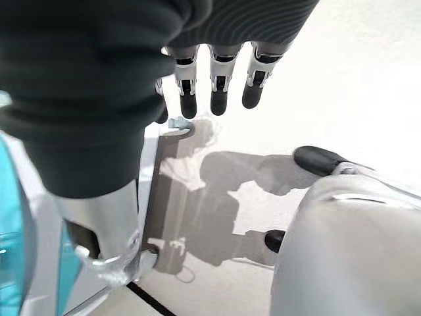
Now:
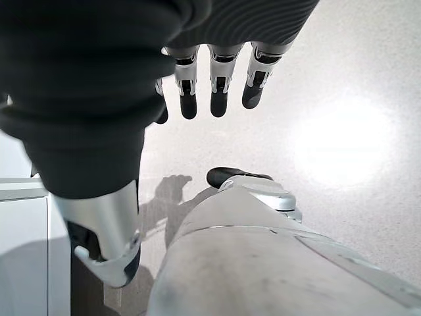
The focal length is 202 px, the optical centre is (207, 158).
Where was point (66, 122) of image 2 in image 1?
on the gripper
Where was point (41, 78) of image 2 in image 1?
on the gripper
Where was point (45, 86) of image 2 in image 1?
on the gripper
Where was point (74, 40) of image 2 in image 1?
on the gripper
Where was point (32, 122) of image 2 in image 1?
on the gripper
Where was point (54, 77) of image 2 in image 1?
on the gripper
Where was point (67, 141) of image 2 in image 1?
on the gripper
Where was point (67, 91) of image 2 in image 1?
on the gripper
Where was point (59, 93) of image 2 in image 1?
on the gripper
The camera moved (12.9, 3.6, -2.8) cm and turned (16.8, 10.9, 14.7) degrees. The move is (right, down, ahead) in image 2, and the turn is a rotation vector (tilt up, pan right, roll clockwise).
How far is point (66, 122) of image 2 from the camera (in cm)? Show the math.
Same point in image 1: it moves with the camera, so can't triangulate
Estimated depth ~ 4.9 cm
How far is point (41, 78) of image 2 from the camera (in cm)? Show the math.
Same point in image 1: it moves with the camera, so can't triangulate
Estimated depth ~ 4.4 cm
